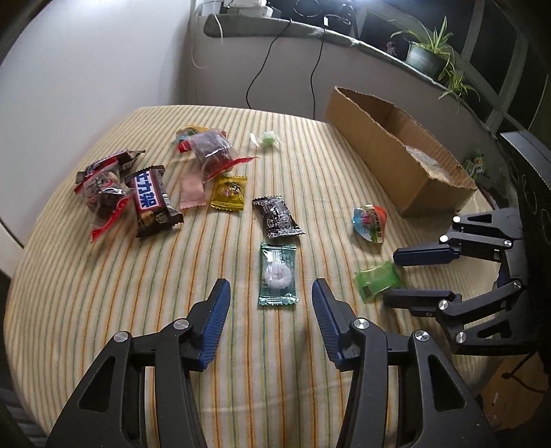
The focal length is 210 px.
Which has more distance from the camera: pixel [323, 405] or pixel [201, 139]?
Answer: pixel [201, 139]
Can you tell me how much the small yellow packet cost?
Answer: No, I can't tell its price.
From the camera, how far is pixel [323, 305]?
Answer: 98 mm
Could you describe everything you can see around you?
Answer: I'm looking down at a rounded wooden table with striped grain, scattered with small colourful packets and wrappers. An open brown cardboard box sits near the far right edge, with a black robot arm on the right and my own dark gripper fingers at the bottom. Behind the table there is a window ledge with cables and a potted plant.
Is the camera more than 300 mm away from pixel [389, 89]? (Y/N)
Answer: Y
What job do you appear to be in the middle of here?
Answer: Picking up small wrapped snacks
